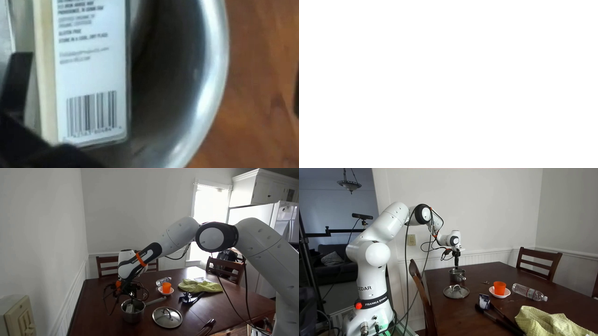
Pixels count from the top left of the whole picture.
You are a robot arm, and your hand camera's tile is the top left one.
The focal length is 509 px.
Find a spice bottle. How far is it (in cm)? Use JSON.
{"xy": [80, 40], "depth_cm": 19.9}
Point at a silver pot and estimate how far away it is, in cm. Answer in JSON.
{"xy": [215, 40], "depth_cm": 17.0}
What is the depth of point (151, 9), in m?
0.230
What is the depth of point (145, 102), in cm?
21.9
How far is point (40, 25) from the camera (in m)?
0.197
